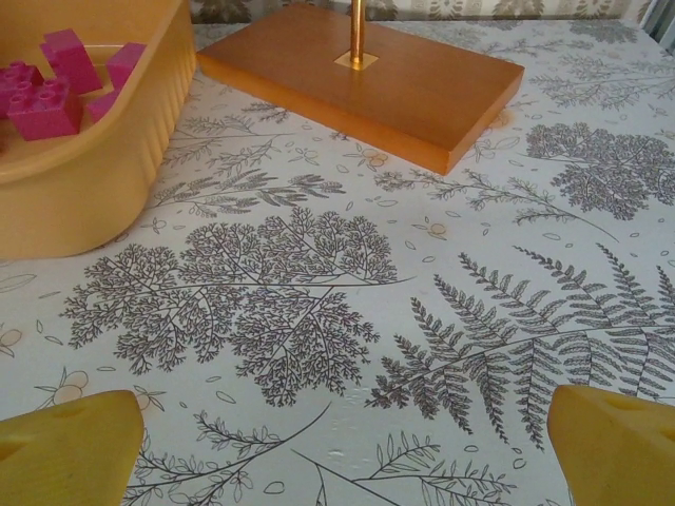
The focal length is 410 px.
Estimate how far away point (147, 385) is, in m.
0.17
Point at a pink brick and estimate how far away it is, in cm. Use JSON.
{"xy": [120, 65], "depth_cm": 26.1}
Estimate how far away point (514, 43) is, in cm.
35.3
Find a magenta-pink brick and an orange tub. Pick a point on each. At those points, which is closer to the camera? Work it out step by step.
Magenta-pink brick: pixel (74, 60), depth ≈ 27.8 cm
Orange tub: pixel (74, 190), depth ≈ 17.2 cm
Comparison: 17.2 < 27.8
Answer: orange tub
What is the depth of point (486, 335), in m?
0.18
